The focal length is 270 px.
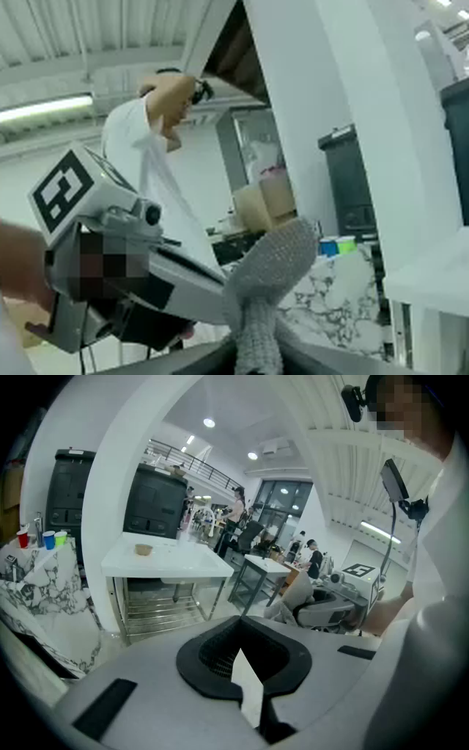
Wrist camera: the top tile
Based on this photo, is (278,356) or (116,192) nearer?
(278,356)

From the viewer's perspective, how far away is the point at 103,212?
6.96 inches

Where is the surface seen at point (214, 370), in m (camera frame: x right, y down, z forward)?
(-0.008, 0.060, 0.077)

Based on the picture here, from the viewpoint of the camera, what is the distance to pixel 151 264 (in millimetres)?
157

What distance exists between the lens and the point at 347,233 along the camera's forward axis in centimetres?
145.3

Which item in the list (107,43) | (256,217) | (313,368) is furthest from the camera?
(107,43)

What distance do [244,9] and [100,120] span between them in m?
2.27

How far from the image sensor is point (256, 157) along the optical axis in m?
2.46

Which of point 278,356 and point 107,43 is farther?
point 107,43

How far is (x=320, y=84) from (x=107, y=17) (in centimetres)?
182.2

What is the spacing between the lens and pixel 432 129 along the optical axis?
749 mm

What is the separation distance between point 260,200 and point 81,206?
1.61 meters

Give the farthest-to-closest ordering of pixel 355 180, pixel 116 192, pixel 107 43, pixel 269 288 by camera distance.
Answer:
pixel 107 43, pixel 355 180, pixel 116 192, pixel 269 288

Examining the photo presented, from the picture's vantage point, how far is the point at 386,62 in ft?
2.36

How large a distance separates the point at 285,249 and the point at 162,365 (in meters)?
0.07

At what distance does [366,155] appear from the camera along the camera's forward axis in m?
0.86

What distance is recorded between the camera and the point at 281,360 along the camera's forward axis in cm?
8.3

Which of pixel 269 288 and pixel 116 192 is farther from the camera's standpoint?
pixel 116 192

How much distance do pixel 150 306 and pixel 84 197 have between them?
0.08m

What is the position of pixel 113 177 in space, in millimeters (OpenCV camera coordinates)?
(-88, -9, 188)

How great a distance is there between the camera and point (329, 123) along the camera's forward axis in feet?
5.27

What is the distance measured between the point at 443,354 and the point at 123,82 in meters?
3.43

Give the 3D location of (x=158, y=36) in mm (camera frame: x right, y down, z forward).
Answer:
(-745, -1476, 2439)
